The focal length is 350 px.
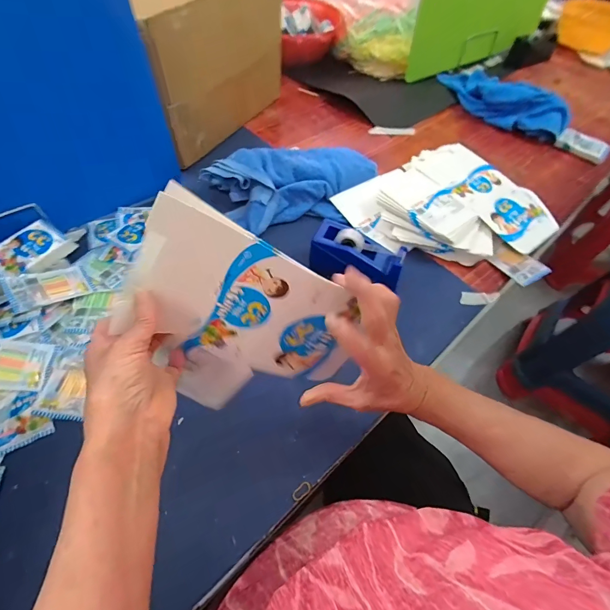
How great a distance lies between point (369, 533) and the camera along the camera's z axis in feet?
0.97

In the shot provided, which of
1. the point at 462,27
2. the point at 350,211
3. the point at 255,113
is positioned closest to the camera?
the point at 350,211

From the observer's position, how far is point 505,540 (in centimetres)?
26.3

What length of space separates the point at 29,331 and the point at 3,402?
96 millimetres

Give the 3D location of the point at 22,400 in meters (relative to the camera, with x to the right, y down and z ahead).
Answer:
(-0.356, 0.121, 0.434)

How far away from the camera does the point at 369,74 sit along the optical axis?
1.03 m

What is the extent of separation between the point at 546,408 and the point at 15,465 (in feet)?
4.13

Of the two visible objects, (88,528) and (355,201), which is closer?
(88,528)

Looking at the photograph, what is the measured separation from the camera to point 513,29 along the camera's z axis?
119.5 cm

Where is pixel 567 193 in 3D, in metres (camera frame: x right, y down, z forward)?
(0.617, -0.262, 0.811)

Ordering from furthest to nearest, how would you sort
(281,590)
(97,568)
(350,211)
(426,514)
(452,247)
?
1. (350,211)
2. (452,247)
3. (426,514)
4. (281,590)
5. (97,568)

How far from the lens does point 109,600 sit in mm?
217

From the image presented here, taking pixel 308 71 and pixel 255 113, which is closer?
pixel 255 113

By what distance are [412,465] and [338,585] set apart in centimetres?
30.0

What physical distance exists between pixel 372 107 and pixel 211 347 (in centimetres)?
103.5

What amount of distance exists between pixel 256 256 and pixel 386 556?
0.897 ft

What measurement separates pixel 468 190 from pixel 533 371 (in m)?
0.66

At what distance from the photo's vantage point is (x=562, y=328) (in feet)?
3.40

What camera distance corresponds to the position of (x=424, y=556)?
0.26 metres

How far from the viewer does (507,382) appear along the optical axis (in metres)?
1.11

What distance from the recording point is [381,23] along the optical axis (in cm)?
99.5

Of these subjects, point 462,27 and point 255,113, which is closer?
point 255,113

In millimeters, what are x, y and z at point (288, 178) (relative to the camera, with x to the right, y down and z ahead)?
(-32, -248, 673)
